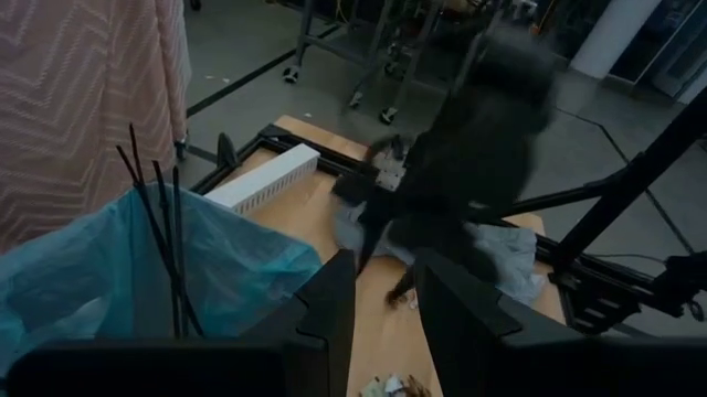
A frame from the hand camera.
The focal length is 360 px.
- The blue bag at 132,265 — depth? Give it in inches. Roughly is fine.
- 13 in
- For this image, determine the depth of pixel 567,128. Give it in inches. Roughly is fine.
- 155 in
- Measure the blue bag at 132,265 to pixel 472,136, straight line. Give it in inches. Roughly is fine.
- 12 in
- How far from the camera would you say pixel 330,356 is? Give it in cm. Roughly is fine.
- 6 cm
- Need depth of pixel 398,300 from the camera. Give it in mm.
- 605 mm
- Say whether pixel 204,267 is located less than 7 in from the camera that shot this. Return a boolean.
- false
